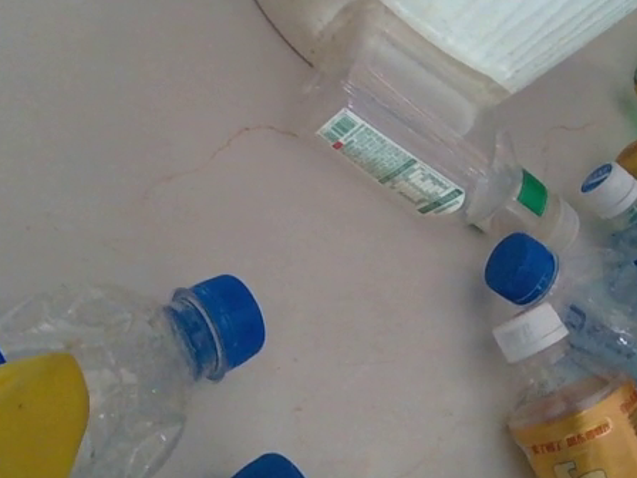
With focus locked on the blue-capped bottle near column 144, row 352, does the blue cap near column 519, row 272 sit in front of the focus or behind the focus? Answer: behind the focus
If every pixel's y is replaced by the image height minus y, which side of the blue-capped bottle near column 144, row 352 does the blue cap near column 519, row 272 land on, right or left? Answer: right
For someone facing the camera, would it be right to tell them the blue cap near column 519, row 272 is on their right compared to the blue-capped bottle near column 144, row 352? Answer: no
